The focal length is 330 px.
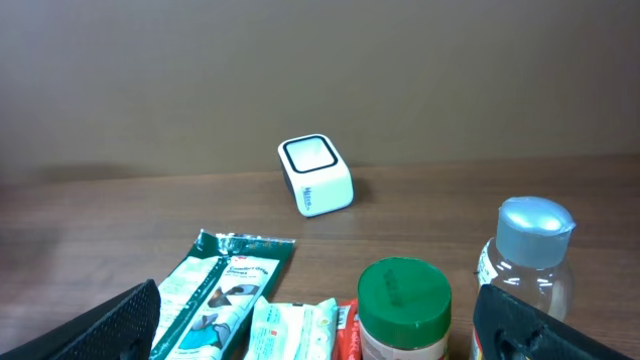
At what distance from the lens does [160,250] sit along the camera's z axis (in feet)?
1.524

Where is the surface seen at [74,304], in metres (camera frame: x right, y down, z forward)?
(-0.294, 0.148, 0.384)

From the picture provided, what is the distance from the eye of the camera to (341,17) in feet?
1.711

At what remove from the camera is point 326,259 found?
0.399m

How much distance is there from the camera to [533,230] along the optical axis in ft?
0.493

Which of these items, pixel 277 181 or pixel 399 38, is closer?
pixel 399 38

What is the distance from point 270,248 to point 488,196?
323 mm

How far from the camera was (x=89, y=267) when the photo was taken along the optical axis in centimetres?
44.8

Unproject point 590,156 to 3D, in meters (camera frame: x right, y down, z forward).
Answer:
(0.454, -0.039, 0.547)

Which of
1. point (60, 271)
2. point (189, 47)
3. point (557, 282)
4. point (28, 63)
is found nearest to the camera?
point (557, 282)

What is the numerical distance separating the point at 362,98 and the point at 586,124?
37.0 cm

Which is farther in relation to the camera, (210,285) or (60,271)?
(60,271)

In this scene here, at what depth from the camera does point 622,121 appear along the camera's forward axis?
0.525 m

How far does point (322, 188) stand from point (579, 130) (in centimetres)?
44.3

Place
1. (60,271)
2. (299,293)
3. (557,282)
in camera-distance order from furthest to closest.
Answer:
(60,271) → (299,293) → (557,282)

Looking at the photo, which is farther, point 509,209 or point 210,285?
point 210,285

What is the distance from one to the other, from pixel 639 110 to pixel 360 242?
19.58 inches

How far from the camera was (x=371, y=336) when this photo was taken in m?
0.216

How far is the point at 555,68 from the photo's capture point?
505mm

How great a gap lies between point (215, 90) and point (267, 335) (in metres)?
0.480

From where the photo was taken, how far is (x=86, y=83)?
655 mm

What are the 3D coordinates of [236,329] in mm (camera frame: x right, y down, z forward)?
(-77, 137, 299)

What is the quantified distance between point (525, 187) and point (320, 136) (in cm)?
32.5
